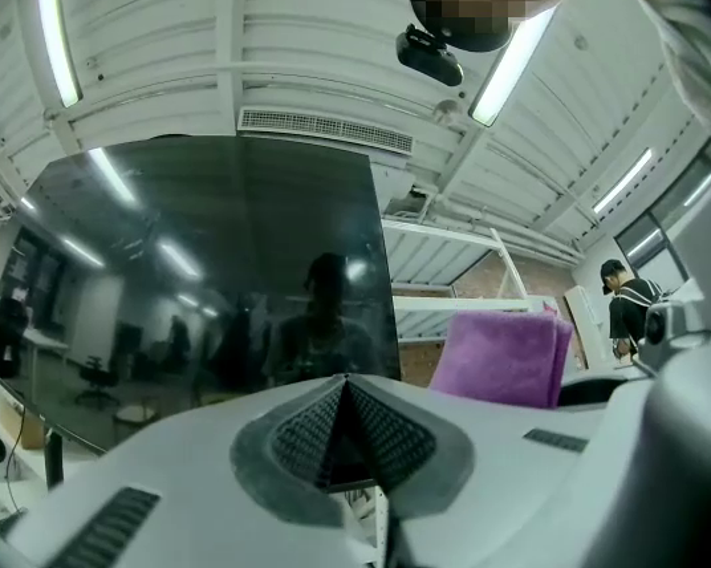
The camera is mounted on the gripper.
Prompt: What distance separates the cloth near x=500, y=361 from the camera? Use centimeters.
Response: 8.7 cm

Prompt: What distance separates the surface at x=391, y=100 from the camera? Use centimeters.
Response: 115.4 cm

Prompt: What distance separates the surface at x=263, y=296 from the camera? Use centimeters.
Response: 29.3 cm

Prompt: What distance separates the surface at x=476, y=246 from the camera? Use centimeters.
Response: 115.3 cm

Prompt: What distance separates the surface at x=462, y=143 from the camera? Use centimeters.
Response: 141.6 cm

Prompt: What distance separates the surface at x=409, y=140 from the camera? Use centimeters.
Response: 126.1 cm

